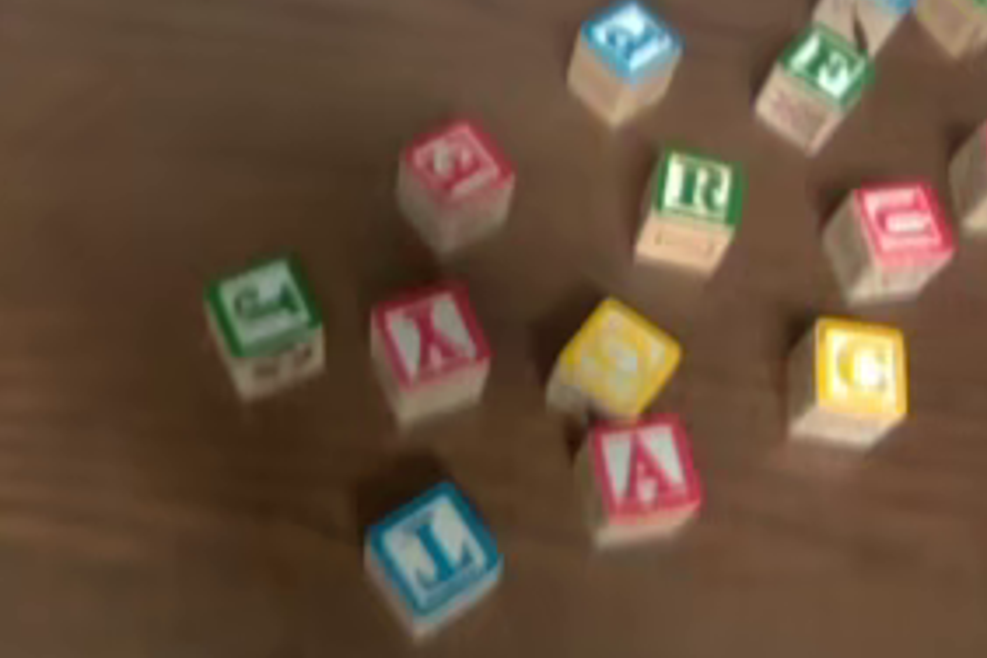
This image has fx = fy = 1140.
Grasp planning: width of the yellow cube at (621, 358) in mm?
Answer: Around 31 mm, I'd say.
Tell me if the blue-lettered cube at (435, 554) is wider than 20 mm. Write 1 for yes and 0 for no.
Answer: 1
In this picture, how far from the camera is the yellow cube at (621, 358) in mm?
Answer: The camera is 363 mm from the yellow cube at (621, 358).
